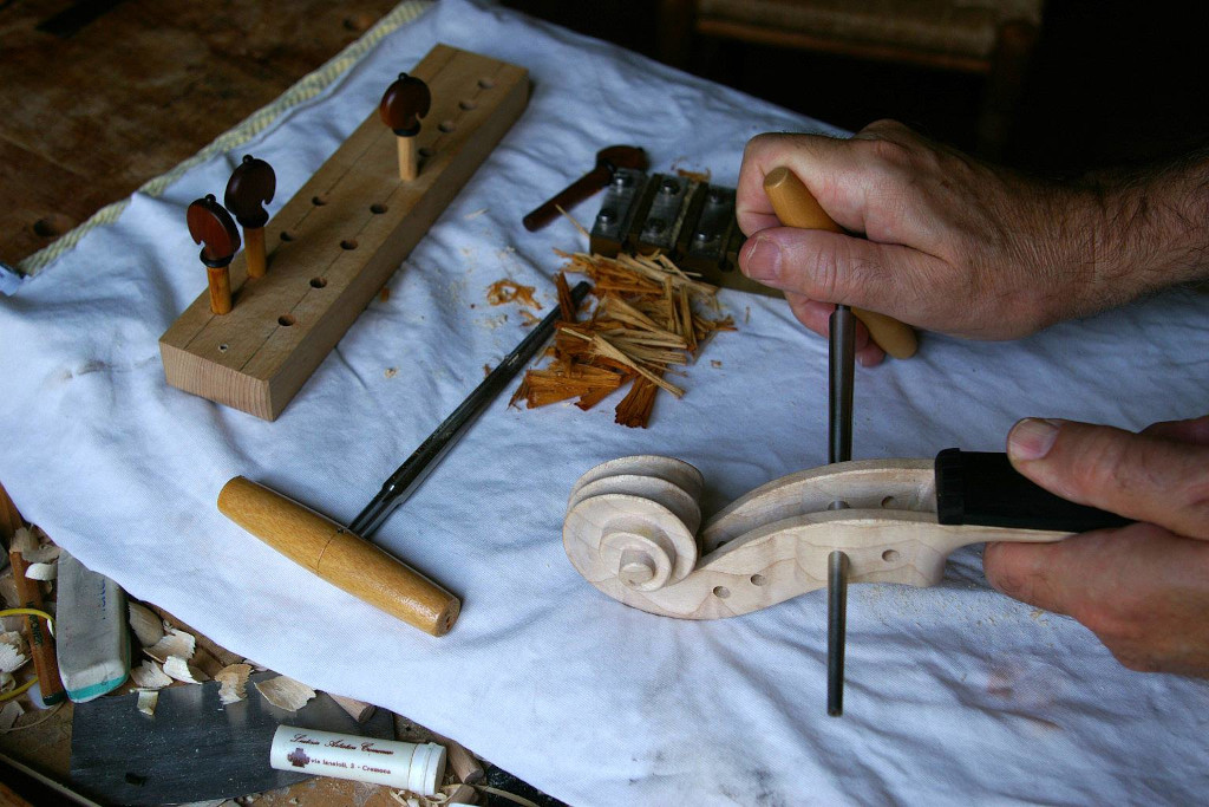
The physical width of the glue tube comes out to 1.4 centimeters.
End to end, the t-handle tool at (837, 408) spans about 18.6 centimeters.
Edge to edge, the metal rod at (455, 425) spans 0.7 centimeters.
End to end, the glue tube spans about 5.6 centimeters.
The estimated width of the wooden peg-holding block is 4.7 centimeters.
